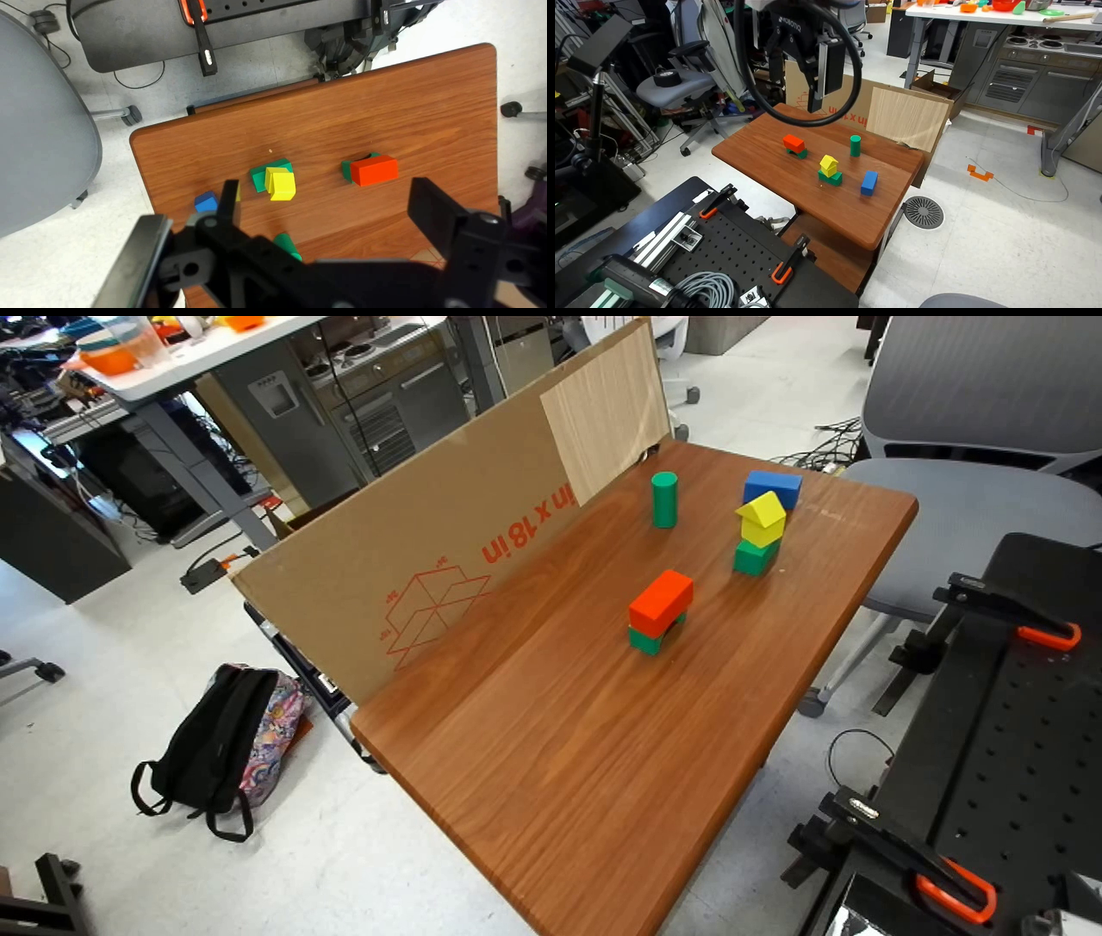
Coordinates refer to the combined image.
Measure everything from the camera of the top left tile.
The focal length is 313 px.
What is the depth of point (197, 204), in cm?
46.4
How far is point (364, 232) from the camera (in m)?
0.586
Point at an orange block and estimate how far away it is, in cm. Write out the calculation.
Pixel: (376, 170)
Endpoints: (351, 175), (397, 165)
Size in pixels = √((397 - 351)² + (175 - 165)²) = 47 px
Physical size ≈ 7.0 cm
Depth = focal length · physical size / size in pixels = 313 · 7.0 / 47 = 46.6 cm
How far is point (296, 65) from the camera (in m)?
1.264
